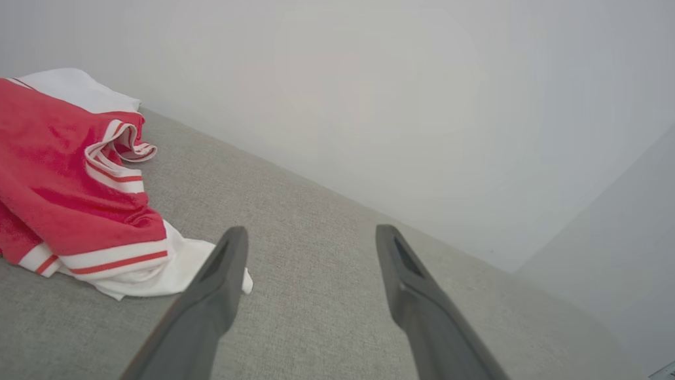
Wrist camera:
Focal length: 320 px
[request] the garment at (x=17, y=178) further from lens than the spot at (x=372, y=68)
True or false?
[reply] False.
[request] What depth does the camera see the spot at (x=353, y=76) at, in cm? Digits only.
[reply] 56.8
[request] depth of the spot at (x=636, y=47)
In cm, please. Digits only.
[reply] 57.6
[request] Which is farther from the spot the photo was taken from, the spot at (x=598, y=125) or the spot at (x=412, y=49)?
[reply] spot at (x=598, y=125)
[request] What is the direct line distance between the spot at (x=372, y=68) and the garment at (x=17, y=178), in cm? Digits only.
[reply] 50.9
[request] Compared with the spot at (x=55, y=223), is the spot at (x=426, y=149) farther from the camera? True or false?
[reply] True.
[request] Length of the straight line joining the spot at (x=55, y=223) and the spot at (x=426, y=149), in cm? Digits only.
[reply] 60.4
